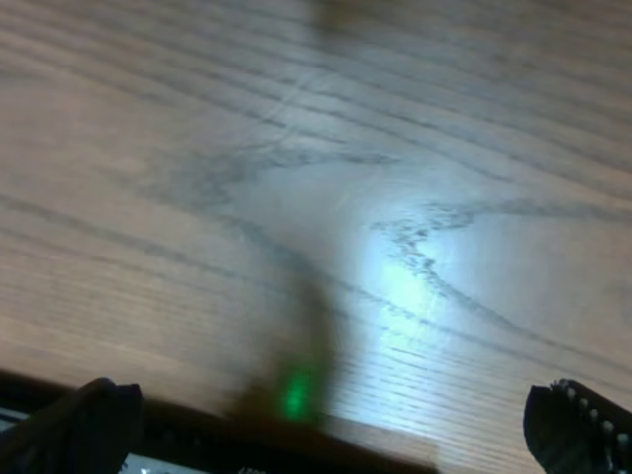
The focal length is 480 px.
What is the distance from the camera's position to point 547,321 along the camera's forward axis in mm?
210

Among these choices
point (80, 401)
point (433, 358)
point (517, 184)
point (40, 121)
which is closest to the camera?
point (80, 401)

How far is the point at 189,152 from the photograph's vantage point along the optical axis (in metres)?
0.197

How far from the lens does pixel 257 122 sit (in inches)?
7.26

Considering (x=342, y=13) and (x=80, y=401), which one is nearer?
(x=80, y=401)

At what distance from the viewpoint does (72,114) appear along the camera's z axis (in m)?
0.197

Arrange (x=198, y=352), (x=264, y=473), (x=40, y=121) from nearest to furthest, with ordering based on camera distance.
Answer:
(x=40, y=121) → (x=198, y=352) → (x=264, y=473)

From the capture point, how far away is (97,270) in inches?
9.58

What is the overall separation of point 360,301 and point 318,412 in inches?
3.48

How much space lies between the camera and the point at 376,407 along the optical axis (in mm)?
262

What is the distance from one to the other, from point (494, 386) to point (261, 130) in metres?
0.170

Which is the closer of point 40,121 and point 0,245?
point 40,121

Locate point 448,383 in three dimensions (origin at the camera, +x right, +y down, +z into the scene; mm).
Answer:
(68, 75, 242)

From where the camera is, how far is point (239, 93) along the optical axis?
180 mm

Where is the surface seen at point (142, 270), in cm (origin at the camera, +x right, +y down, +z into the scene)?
(-8.5, 1.6, 23.8)

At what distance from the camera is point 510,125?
16.7cm

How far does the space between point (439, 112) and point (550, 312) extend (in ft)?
0.346

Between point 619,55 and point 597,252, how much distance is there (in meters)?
0.077

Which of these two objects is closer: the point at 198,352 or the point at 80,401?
the point at 80,401

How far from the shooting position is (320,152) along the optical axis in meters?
0.186

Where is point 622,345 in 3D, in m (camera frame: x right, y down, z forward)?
(0.139, 0.049, 0.209)

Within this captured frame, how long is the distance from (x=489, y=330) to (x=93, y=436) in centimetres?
17.9

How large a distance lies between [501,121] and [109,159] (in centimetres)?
15.8
